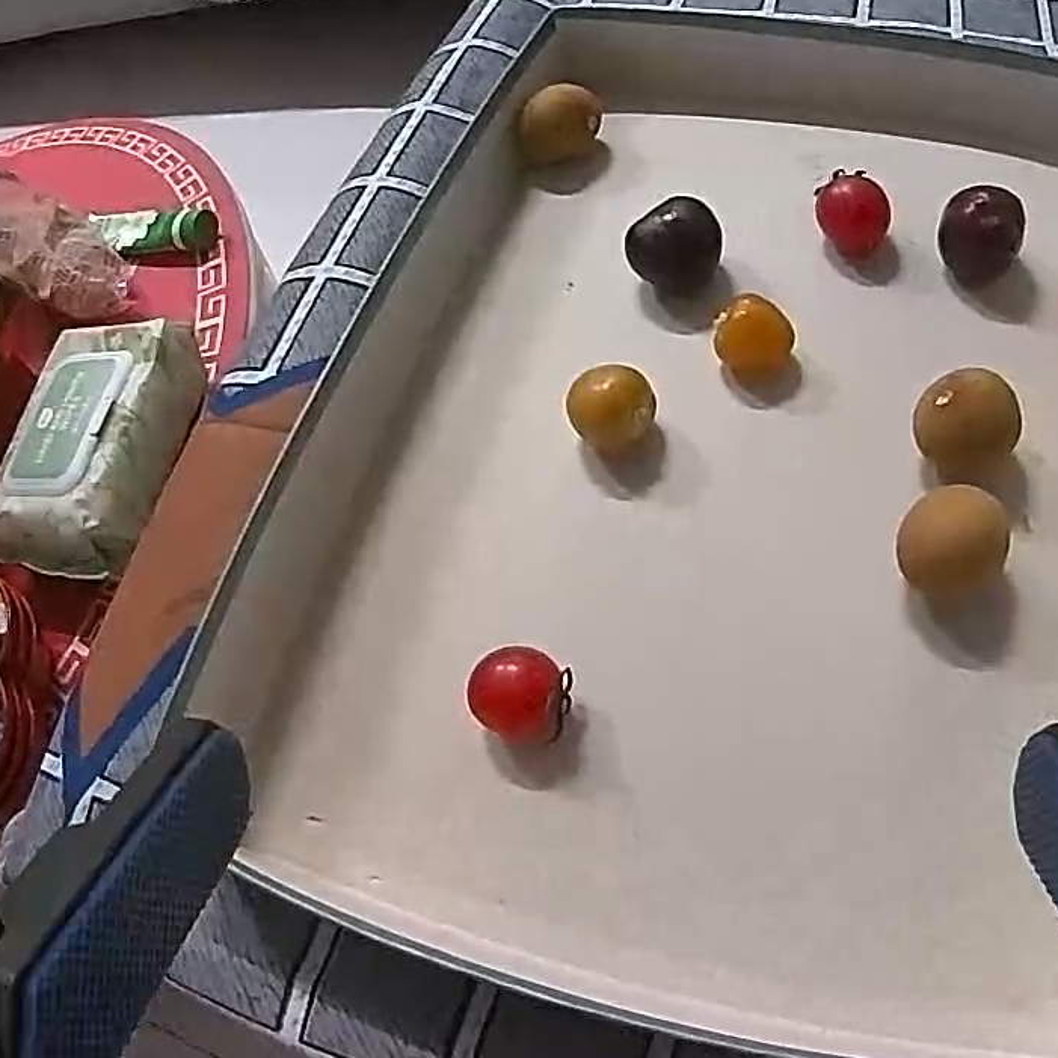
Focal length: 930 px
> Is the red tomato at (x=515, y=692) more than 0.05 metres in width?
no
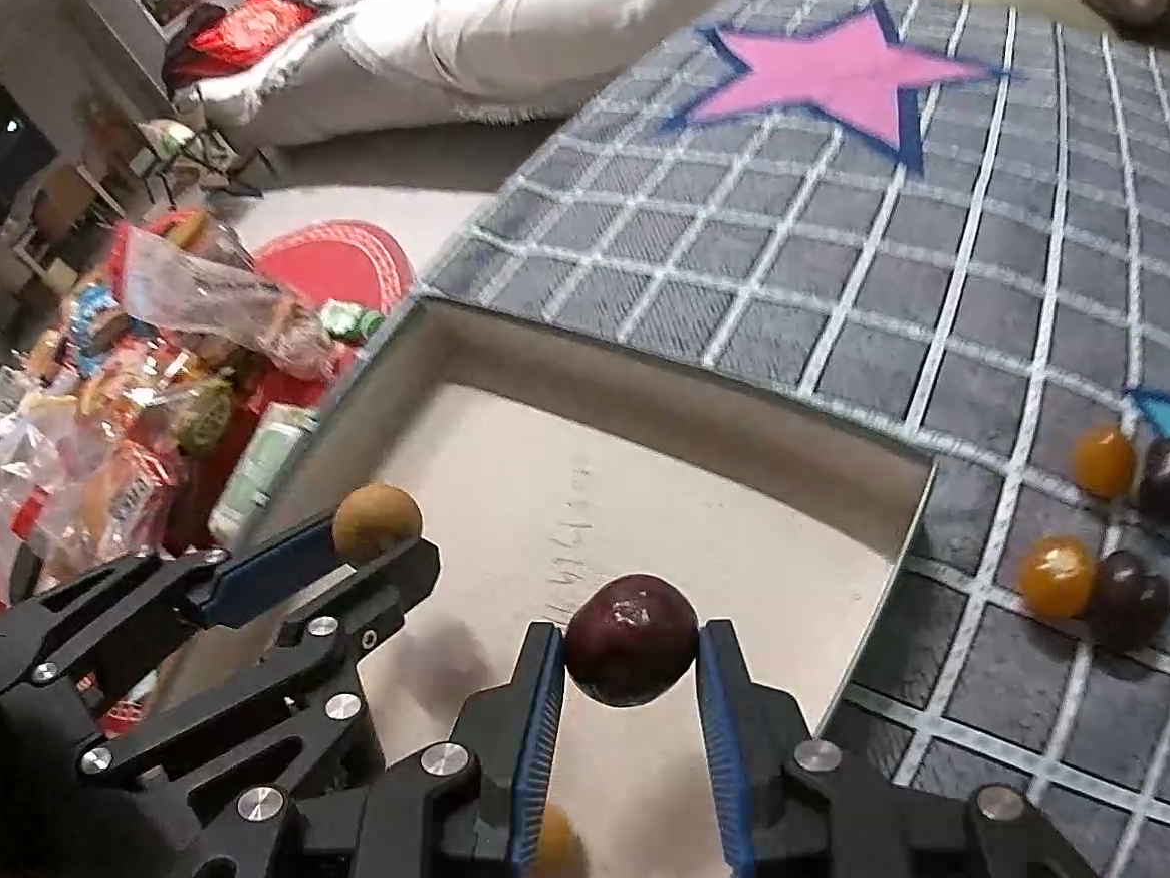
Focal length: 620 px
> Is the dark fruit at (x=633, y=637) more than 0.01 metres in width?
yes
